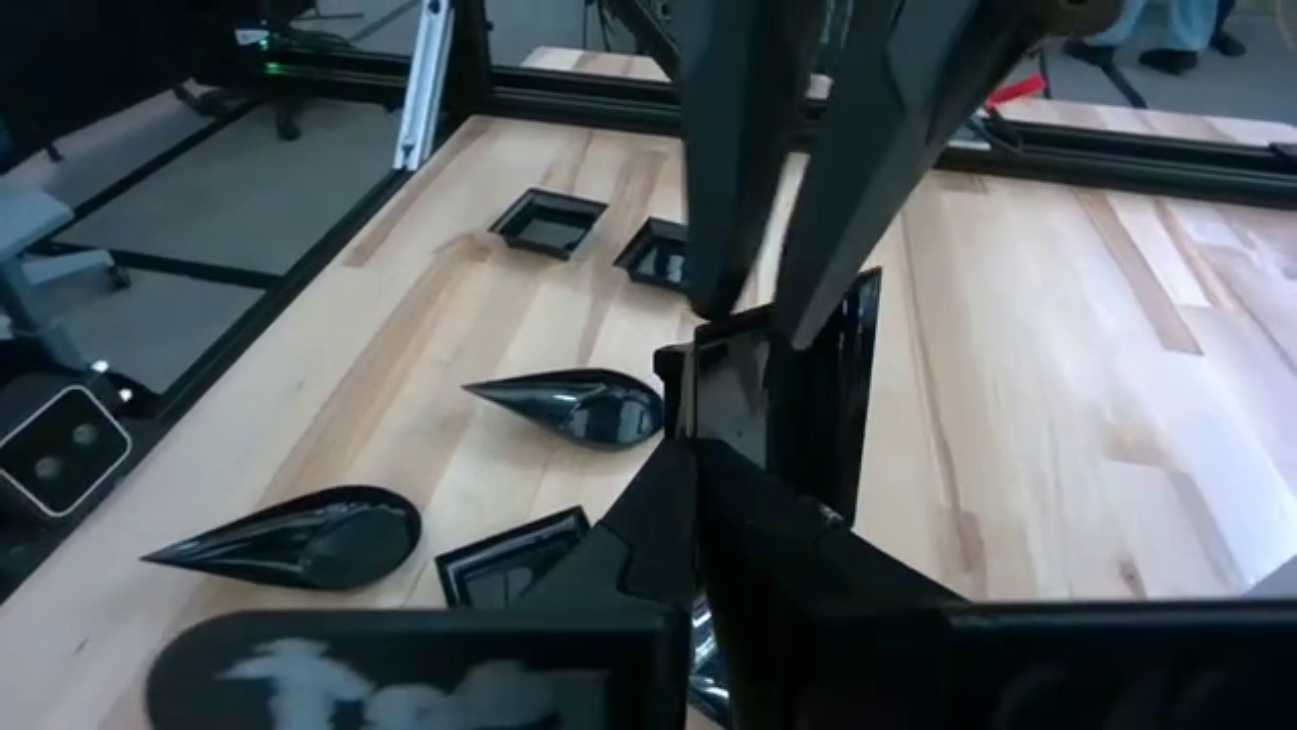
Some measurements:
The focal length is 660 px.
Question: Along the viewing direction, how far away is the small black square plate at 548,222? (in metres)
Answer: 0.46 metres

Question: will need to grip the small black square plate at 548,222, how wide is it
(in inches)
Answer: 2 inches

